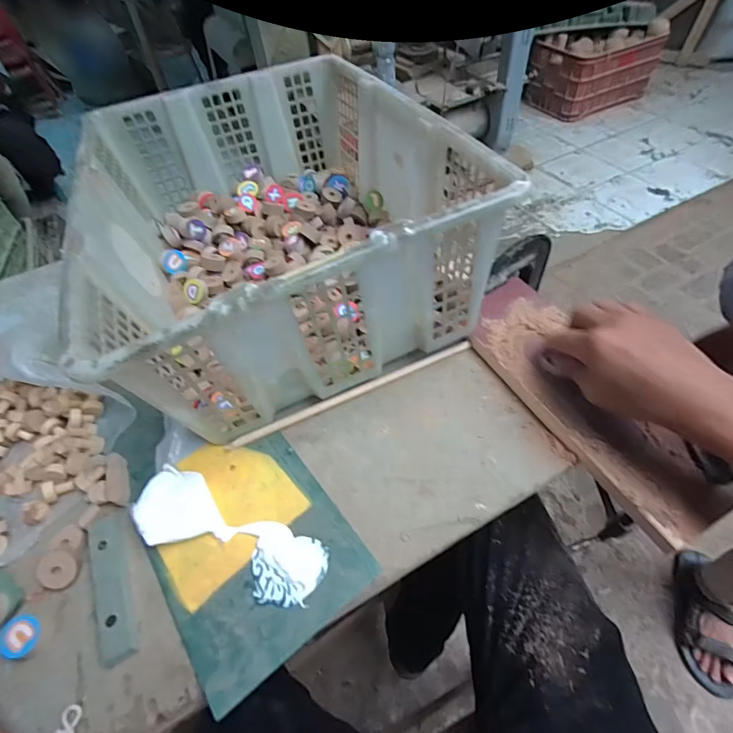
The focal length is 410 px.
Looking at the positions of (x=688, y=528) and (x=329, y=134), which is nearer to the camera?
(x=688, y=528)

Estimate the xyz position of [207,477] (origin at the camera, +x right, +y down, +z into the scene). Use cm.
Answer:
(-14.7, 10.2, 37.5)

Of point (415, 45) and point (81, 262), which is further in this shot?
point (415, 45)

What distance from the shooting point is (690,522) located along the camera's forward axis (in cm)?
30.6

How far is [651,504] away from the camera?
0.317 m

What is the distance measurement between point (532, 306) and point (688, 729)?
97.2cm

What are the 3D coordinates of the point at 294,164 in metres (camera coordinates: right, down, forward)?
(-0.116, -0.326, 0.656)

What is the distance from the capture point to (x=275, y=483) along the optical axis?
0.372 m

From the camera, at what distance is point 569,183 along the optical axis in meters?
2.012

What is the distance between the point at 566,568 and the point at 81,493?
489mm

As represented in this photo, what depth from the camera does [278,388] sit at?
15.07 inches

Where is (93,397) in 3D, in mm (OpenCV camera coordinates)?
(-286, 33, 427)

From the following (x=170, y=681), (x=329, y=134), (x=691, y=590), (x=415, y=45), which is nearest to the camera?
(x=170, y=681)

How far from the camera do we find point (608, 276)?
162.9cm

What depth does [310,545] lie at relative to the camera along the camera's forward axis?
1.100ft

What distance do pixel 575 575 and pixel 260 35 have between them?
2288mm

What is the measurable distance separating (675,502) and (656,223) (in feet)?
6.475

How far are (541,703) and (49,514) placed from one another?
488 millimetres

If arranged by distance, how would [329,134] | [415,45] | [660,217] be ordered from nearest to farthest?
[329,134] → [660,217] → [415,45]

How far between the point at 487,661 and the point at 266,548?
288 millimetres

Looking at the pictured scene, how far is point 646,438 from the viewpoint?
1.153 ft

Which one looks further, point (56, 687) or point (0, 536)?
point (0, 536)

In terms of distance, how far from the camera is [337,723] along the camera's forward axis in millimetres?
505
